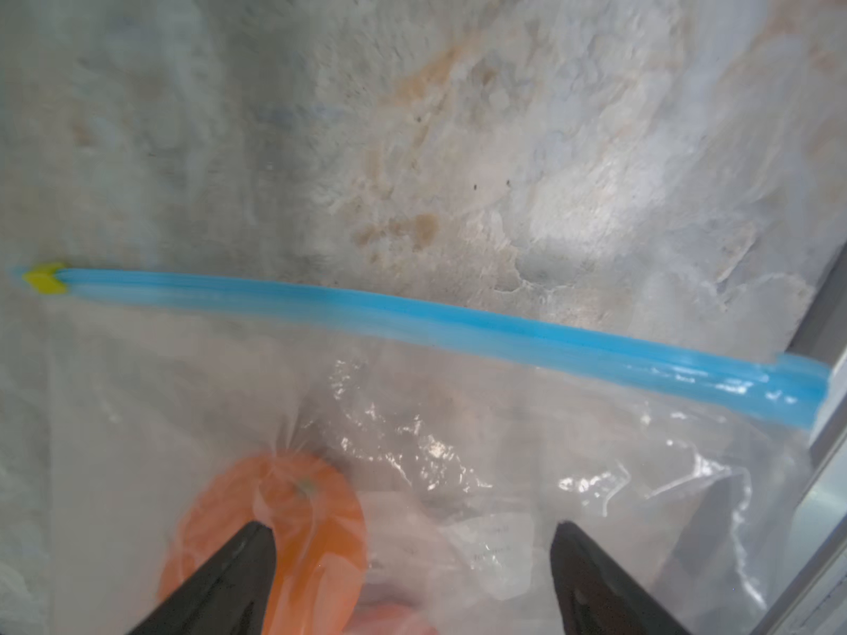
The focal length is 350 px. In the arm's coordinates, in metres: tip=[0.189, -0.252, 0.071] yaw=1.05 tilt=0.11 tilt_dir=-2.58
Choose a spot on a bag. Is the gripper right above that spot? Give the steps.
Bag: pixel (408, 431)
Going straight down, the gripper lands at: (428, 395)
Error right in the image ≈ -0.008 m
Error up in the image ≈ -0.018 m
Image right, in the arm's axes = (cos(yaw), sin(yaw)) = (cos(1.05), sin(1.05)) = (0.498, 0.867)
Image up, in the arm's axes = (-sin(yaw), cos(yaw)) = (-0.867, 0.498)
Move = error right × image right + error up × image up = -0.008 × (0.498, 0.867) + (-0.018) × (-0.867, 0.498) = (0.012, -0.016) m
New position = tip + move = (0.189, -0.252) + (0.012, -0.016) = (0.201, -0.268) m
Distance to move = √(0.012² + (-0.016)²) = 0.02000 m
Lined up (within 0.02 m)? 0.02000 ≥ 0.02, so no
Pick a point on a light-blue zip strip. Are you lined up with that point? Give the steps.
Light-blue zip strip: pixel (582, 349)
Going straight down, the gripper lands at: (428, 395)
Error right in the image ≈ 0.059 m
Error up in the image ≈ 0.024 m
Image right, in the arm's axes = (cos(yaw), sin(yaw)) = (cos(1.05), sin(1.05)) = (0.498, 0.867)
Image up, in the arm's axes = (-sin(yaw), cos(yaw)) = (-0.867, 0.498)
Move = error right × image right + error up × image up = 0.059 × (0.498, 0.867) + 0.024 × (-0.867, 0.498) = (0.009, 0.063) m
New position = tip + move = (0.189, -0.252) + (0.009, 0.063) = (0.198, -0.189) m
Distance to move = √(0.009² + 0.063²) = 0.064 m
Lined up (within 0.02 m)? 0.064 ≥ 0.02, so no
